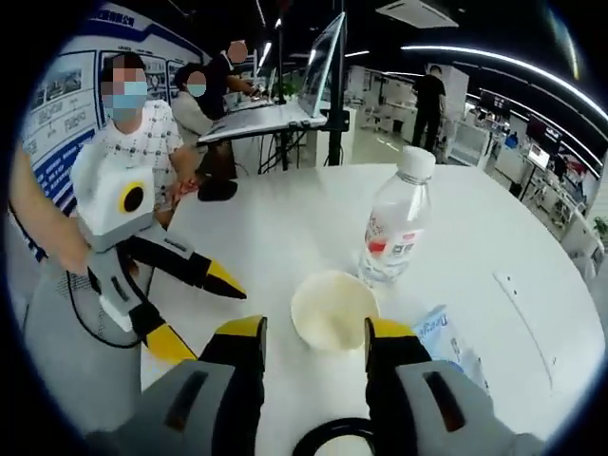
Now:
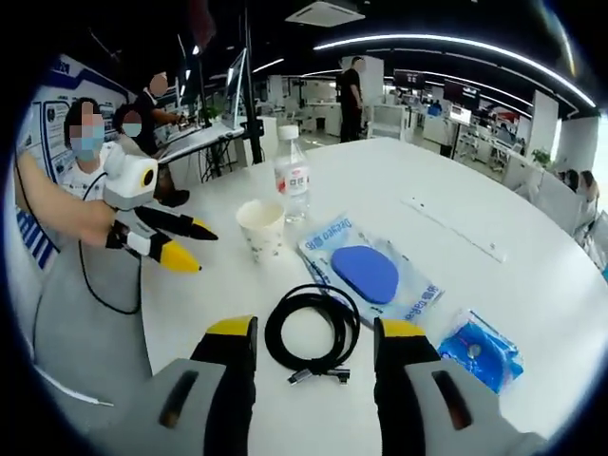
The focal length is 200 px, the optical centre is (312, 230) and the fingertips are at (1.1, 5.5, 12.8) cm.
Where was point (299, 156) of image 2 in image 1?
[419, 212]
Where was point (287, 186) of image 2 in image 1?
[386, 252]
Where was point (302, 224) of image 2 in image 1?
[385, 295]
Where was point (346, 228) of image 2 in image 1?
[440, 327]
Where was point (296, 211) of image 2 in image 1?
[383, 278]
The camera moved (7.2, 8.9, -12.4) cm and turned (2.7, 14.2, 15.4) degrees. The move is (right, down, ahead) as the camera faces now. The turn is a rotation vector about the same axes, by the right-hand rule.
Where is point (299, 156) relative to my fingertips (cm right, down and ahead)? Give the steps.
Same point in image 1: (419, 212)
Lens distortion: too large to triangulate
Depth by eye ~ 31.2 cm
Right of the camera ~ -2.1 cm
Down from the camera ~ -12.3 cm
Offset = (right, down, depth) - fingertips = (-2.1, -12.3, 31.2) - (1.1, 5.5, 12.8) = (-3.2, -17.8, 18.4) cm
Is that point where the fingertips would close? no
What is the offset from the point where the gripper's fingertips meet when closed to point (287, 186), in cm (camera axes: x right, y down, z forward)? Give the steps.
Same point in image 1: (386, 252)
Lens distortion: small
With the camera's turn undone = (386, 252) rotated by (-2.7, -14.2, -15.4) degrees = (338, 247)
Shift in y = 247 - 186 = 61 px
Pixels from centre = 247 - 230 = 17 px
Depth = (focal length * move down - pixels from centre * move ahead) / shift = (200 * 8.9 - 17 * (-12.4)) / 61 = (1780 - (-210.8)) / 61 = 1990.8 / 61 = 32.6 cm
Right of the camera ~ -4.2 cm
Down from the camera ~ -7.4 cm
Offset = (right, down, depth) - fingertips = (-4.2, -7.4, 32.6) - (1.1, 5.5, 12.8) = (-5.3, -12.9, 19.8) cm
Is that point where the fingertips would close? no
